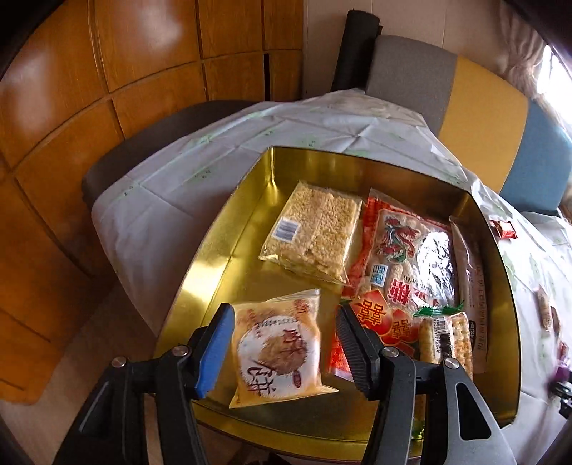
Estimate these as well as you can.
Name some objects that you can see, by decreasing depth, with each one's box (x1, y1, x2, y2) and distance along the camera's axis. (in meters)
1. gold metal tray: [156, 147, 520, 461], 0.202 m
2. red candy wrapper: [329, 289, 418, 381], 0.149 m
3. rice cracker packet: [229, 289, 337, 408], 0.139 m

